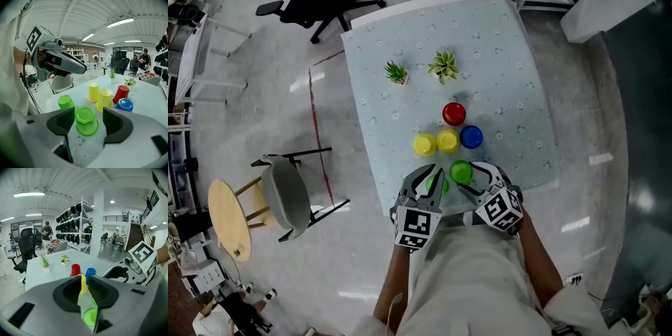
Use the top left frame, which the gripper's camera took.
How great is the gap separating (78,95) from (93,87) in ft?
0.41

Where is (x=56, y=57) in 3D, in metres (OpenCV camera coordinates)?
(-0.061, -0.059, 0.096)

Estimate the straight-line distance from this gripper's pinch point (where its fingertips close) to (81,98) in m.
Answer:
0.16

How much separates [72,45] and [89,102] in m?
4.78

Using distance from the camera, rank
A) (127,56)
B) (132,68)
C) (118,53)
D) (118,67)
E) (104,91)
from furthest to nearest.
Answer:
1. (127,56)
2. (132,68)
3. (118,67)
4. (118,53)
5. (104,91)

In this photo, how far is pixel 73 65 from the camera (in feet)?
0.36

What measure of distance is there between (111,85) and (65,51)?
13.311 ft

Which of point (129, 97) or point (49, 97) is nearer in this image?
point (129, 97)

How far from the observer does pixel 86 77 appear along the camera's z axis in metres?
2.70

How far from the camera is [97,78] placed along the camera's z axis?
0.49 metres

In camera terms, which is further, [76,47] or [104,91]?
[76,47]

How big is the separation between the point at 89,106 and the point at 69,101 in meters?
0.11

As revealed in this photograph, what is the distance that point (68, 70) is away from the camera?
0.382 ft

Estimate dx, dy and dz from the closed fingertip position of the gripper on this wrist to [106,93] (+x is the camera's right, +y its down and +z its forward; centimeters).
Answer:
(7.3, -1.7, 4.8)

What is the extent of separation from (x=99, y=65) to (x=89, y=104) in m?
5.54

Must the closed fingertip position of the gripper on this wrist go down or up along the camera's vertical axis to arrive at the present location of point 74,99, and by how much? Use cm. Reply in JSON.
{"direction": "down", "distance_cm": 3.2}

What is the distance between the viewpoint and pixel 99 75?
289.4cm

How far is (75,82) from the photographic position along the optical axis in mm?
2436

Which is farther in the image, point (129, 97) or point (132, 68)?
point (132, 68)

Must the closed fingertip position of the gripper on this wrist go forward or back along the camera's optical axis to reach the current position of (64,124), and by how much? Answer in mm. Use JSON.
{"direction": "back", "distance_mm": 44}

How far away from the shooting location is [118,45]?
11.974 feet

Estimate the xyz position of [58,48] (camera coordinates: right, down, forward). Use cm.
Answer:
(-8.3, -11.3, 12.9)

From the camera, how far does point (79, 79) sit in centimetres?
270.7

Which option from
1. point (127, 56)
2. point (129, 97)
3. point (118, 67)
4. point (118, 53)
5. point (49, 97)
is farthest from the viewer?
point (127, 56)

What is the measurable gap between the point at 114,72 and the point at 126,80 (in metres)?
0.12

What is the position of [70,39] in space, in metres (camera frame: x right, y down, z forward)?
(-1.012, -3.237, 2.815)

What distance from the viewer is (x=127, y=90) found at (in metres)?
0.15
